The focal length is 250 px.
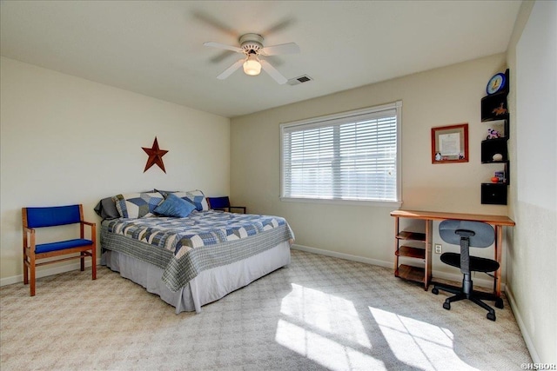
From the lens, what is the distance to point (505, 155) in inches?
100

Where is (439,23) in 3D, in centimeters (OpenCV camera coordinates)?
(140, -141, 213)

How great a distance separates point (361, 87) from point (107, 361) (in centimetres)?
396

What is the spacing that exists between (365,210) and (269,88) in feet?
7.46

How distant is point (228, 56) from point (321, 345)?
287cm

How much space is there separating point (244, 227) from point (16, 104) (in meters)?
3.00

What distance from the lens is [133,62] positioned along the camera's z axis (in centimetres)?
284

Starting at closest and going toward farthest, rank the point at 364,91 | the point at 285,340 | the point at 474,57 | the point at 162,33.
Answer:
the point at 285,340
the point at 162,33
the point at 474,57
the point at 364,91

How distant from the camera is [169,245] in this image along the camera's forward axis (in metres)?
2.32

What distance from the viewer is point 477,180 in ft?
8.95

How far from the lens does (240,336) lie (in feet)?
6.09

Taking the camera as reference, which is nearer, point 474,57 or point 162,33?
point 162,33

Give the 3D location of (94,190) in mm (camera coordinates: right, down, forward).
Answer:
(-2588, 73, 3451)

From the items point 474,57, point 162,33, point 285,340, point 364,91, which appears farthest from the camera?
point 364,91

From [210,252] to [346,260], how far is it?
2184 mm

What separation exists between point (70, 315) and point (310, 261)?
2.72 m

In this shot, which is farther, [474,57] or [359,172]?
[359,172]

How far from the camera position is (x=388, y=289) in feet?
8.71

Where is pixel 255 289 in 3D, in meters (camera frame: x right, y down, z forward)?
(-0.25, 1.14, 2.68)

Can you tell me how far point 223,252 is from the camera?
2469 millimetres

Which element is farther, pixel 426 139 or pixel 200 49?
pixel 426 139

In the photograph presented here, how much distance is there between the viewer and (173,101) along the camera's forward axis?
13.9ft

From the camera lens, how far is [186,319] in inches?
82.5
